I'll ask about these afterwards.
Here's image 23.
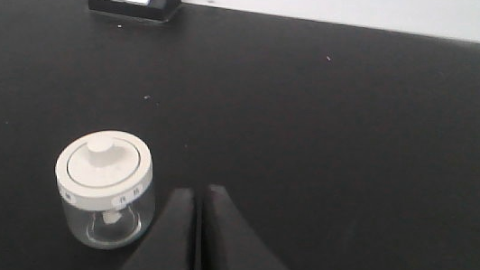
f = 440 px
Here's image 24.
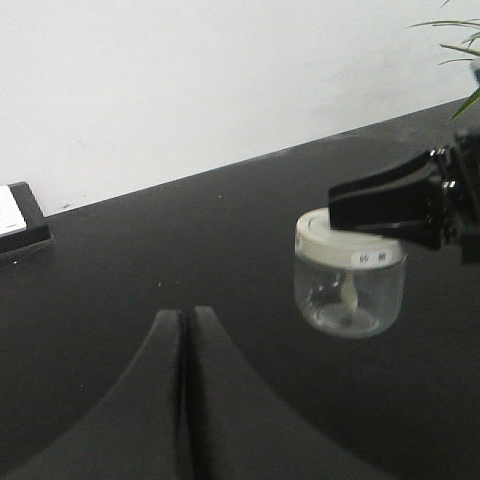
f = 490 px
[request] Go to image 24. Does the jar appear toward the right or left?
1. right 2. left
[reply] 1
